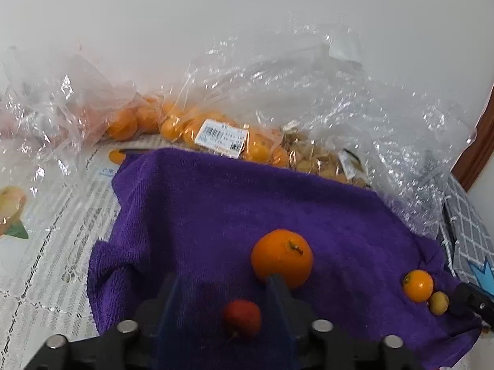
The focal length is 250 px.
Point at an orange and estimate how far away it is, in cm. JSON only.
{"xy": [282, 252], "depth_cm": 15.3}
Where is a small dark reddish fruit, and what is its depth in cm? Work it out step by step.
Pixel: (242, 315)
Opposite edges: (222, 314), (261, 322)
Span in pixels = √((261 - 222)² + (322 - 314)²) = 40 px
Actual span ≈ 2.2 cm
Distance = focal length × actual span / span in pixels = 250 × 2.2 / 40 = 13.8 cm
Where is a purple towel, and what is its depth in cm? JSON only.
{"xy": [193, 216], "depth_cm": 20.1}
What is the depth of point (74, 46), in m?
0.26
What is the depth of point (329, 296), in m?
0.17
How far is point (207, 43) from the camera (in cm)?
28.7
